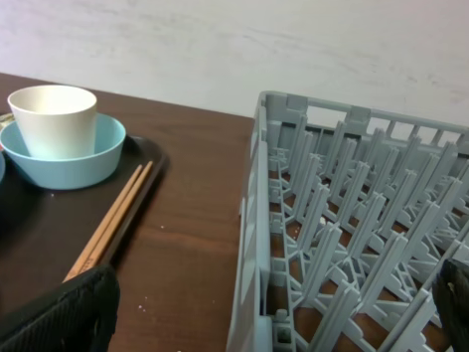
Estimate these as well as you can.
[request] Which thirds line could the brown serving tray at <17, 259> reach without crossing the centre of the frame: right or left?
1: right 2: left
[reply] 2: left
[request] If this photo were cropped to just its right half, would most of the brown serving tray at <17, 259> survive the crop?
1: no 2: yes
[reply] 1: no
